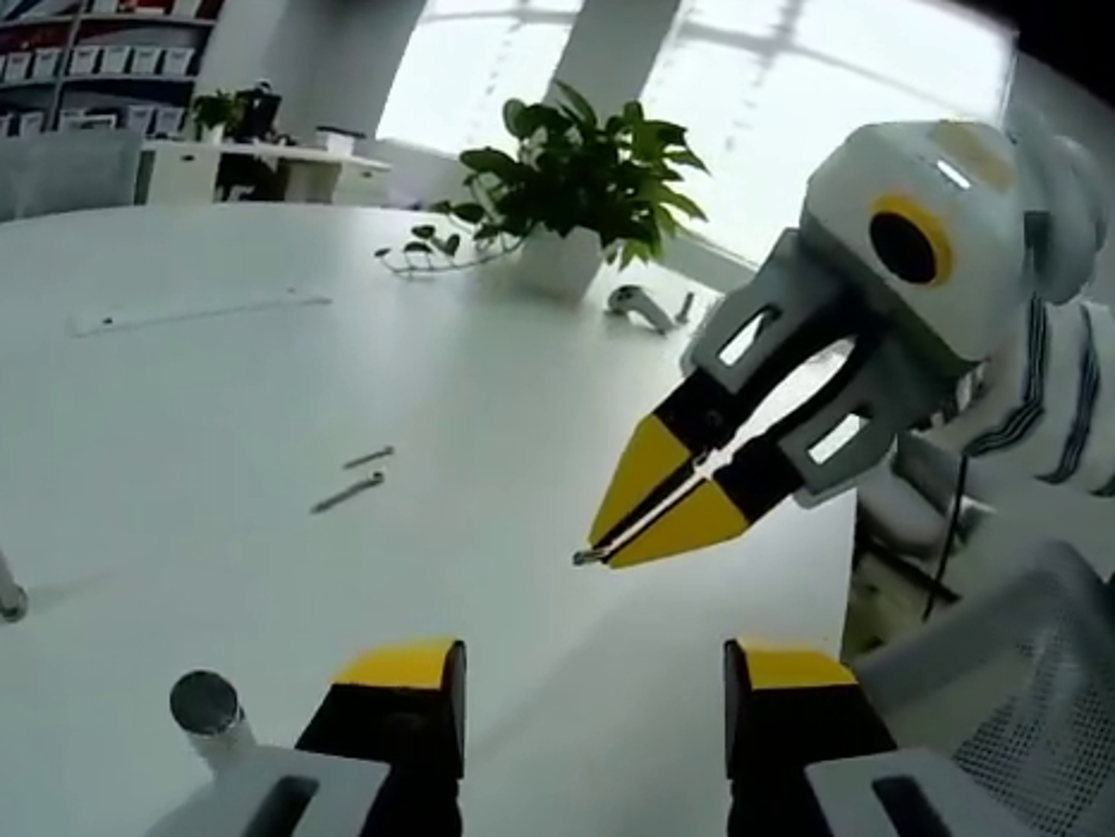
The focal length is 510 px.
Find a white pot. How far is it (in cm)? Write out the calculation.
Location: (561, 269)
Edge pixels: (518, 265), (599, 265)
Size in the image = 599 - 518 = 81 px
Physical size: about 13.3 cm
Distance = focal length * physical size / size in the image = 510 * 13.3 / 81 = 83.7 cm
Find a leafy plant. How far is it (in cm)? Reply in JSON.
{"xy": [582, 173], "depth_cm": 71.5}
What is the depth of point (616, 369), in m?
0.610
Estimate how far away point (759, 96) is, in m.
2.021
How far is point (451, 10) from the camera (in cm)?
289.1
